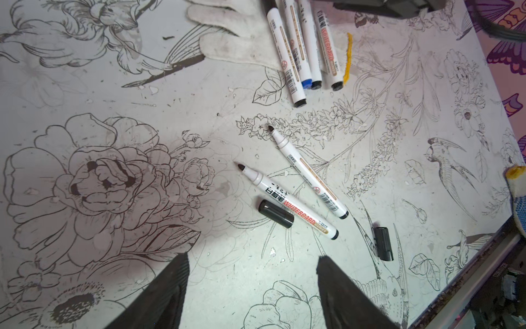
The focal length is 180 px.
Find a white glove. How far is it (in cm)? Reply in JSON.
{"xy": [249, 47], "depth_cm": 19.9}
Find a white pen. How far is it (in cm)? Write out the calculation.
Position in the image: (258, 178)
Edges: (237, 163), (337, 236)
Apparent size = √((337 - 237)² + (236 - 163)²) = 124 px
Physical size ≈ 12.7 cm
Depth = focal length · physical size / apparent size = 180 · 12.7 / 124 = 18.4 cm
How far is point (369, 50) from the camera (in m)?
0.280
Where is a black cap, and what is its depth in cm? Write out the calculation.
Position in the image: (267, 208)
Edges: (259, 204), (293, 223)
Apparent size = √((293 - 259)² + (223 - 204)²) = 39 px
Physical size ≈ 3.7 cm
Depth = focal length · physical size / apparent size = 180 · 3.7 / 39 = 17.1 cm
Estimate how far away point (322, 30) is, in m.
0.228
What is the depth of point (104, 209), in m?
0.141
